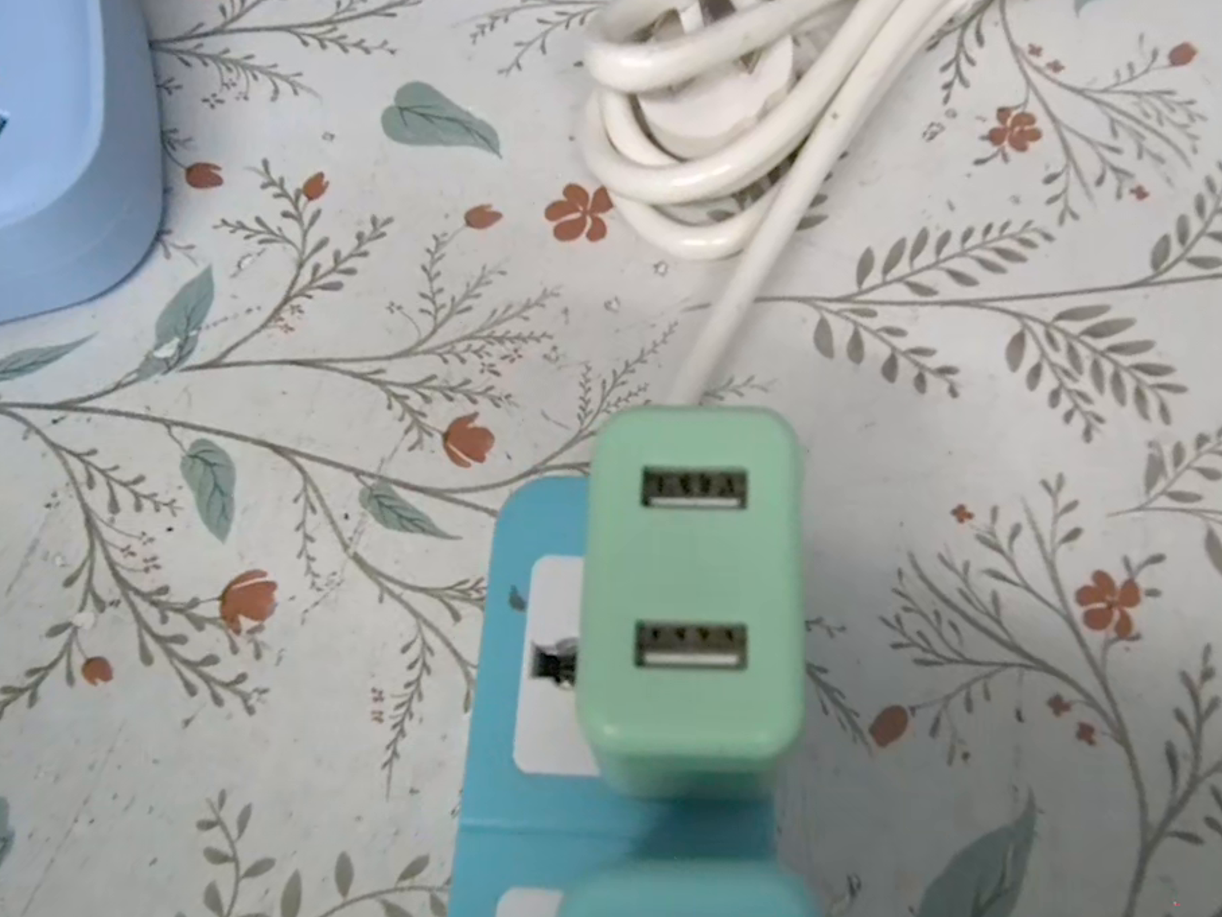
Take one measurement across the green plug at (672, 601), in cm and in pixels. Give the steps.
Actual span: about 2.5 cm
Opposite edges: (582, 601), (804, 601)
Span in the image = 804 - 582 = 222 px
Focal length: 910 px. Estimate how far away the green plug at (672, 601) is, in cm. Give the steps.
Distance = focal length * actual span / span in the image = 910 * 2.5 / 222 = 10.2 cm
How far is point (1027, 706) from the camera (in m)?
0.17
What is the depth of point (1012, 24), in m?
0.23
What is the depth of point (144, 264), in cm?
21.1
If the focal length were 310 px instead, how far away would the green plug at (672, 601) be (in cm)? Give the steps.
Distance = focal length * actual span / span in the image = 310 * 2.5 / 222 = 3.5 cm
